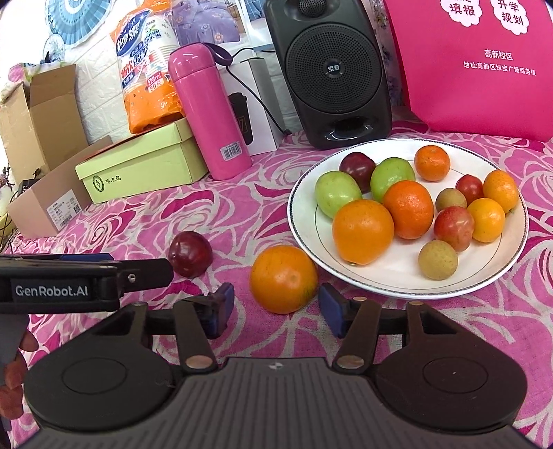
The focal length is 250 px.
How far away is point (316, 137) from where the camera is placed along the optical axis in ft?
1.060

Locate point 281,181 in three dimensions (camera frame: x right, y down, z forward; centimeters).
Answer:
(0.6, -4.8, 28.9)

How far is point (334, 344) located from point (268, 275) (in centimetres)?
5.6

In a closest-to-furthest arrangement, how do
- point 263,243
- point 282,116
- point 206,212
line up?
point 263,243 < point 206,212 < point 282,116

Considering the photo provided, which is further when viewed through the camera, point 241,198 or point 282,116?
point 282,116

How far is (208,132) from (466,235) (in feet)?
1.001

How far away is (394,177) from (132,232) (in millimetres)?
296

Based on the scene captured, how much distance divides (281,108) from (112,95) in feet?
1.297

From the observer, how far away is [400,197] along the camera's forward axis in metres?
0.156

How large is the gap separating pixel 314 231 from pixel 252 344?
3.82 inches

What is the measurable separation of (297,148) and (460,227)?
0.874 ft

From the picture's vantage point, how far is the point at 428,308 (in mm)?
79

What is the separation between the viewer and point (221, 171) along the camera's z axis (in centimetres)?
33.9

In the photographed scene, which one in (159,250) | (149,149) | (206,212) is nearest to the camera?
(159,250)

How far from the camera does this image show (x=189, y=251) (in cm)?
19.5

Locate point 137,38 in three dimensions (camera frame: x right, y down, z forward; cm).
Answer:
(-23.7, -31.5, 30.4)

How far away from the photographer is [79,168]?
1.262ft

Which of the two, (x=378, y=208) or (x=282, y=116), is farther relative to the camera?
(x=282, y=116)

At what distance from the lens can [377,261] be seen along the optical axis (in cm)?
16.7

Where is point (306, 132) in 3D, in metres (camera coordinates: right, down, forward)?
(0.039, -0.122, 0.326)

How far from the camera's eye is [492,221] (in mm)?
131

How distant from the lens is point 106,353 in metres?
0.051

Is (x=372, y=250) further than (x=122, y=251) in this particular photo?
No
